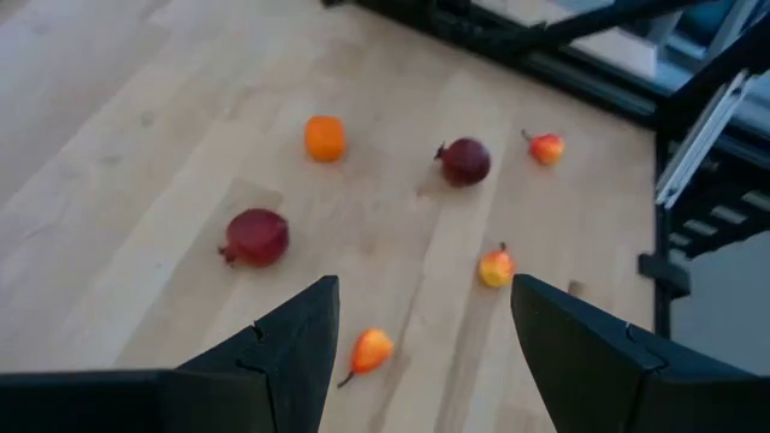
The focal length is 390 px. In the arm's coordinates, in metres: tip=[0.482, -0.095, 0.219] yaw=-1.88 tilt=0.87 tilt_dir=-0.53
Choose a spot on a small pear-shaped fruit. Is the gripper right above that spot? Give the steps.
Small pear-shaped fruit: at (368, 353)
Spot straight below the gripper: (331, 378)
Gap right in the image ≈ 0.024 m
Gap up in the image ≈ 0.016 m
Image right, in the arm's axes = (cos(yaw), sin(yaw)) = (cos(-1.88), sin(-1.88)) = (-0.304, -0.953)
Image up, in the arm's axes = (-sin(yaw), cos(yaw)) = (0.953, -0.304)
Move = gap right × image right + gap up × image up = 0.024 × (-0.304, -0.953) + 0.016 × (0.953, -0.304) = (0.008, -0.028) m
New position = tip + move = (0.482, -0.095) + (0.008, -0.028) = (0.490, -0.123) m
Distance to move = √(0.008² + (-0.028)²) = 0.029 m
Lined up (within 0.02 m)? 0.029 ≥ 0.02, so no
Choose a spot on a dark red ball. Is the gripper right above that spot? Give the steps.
Dark red ball: at (256, 236)
Spot straight below the gripper: (331, 378)
Gap right in the image ≈ -0.066 m
Gap up in the image ≈ 0.094 m
Image right, in the arm's axes = (cos(yaw), sin(yaw)) = (cos(-1.88), sin(-1.88)) = (-0.304, -0.953)
Image up, in the arm's axes = (-sin(yaw), cos(yaw)) = (0.953, -0.304)
Move = gap right × image right + gap up × image up = -0.066 × (-0.304, -0.953) + 0.094 × (0.953, -0.304) = (0.110, 0.034) m
New position = tip + move = (0.482, -0.095) + (0.110, 0.034) = (0.592, -0.061) m
Distance to move = √(0.110² + 0.034²) = 0.115 m
Lined up (within 0.02 m)? 0.115 ≥ 0.02, so no
